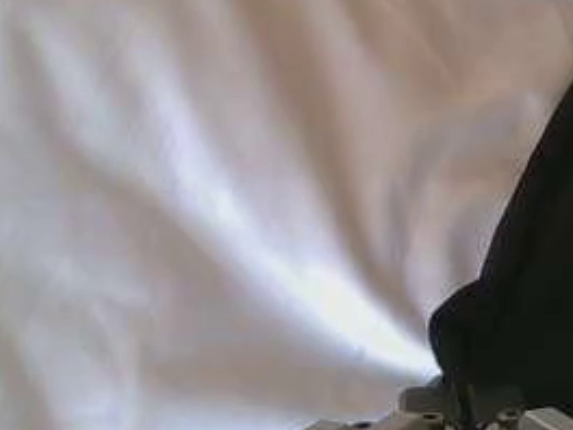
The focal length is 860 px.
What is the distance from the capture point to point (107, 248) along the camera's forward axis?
9.55 inches

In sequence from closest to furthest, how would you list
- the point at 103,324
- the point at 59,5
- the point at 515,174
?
1. the point at 103,324
2. the point at 59,5
3. the point at 515,174

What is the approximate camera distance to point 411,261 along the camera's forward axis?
0.891 feet

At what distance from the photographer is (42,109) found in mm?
250

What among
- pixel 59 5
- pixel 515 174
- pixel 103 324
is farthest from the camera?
pixel 515 174

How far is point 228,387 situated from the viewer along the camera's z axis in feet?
0.789

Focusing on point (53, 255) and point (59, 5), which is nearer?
point (53, 255)

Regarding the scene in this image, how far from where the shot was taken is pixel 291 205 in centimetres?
26.7

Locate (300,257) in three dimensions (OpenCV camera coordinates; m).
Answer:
(0.005, 0.013, 0.262)

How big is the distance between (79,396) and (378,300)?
0.091 metres

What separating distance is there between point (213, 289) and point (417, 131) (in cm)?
9.5

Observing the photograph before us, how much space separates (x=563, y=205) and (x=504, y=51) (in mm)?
77

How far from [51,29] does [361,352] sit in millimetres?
132

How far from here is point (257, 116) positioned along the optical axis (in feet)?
0.904

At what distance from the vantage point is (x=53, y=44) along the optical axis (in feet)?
0.852

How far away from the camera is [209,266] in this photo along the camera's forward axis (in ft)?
0.825

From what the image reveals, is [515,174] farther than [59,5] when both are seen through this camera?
Yes

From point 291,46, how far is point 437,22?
71 mm

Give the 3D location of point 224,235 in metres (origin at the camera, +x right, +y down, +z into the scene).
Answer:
(-0.017, 0.006, 0.256)

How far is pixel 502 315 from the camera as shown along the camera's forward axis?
26.7cm

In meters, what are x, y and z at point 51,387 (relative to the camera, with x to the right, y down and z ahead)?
(-0.058, 0.043, 0.226)

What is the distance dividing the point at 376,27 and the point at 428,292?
106mm
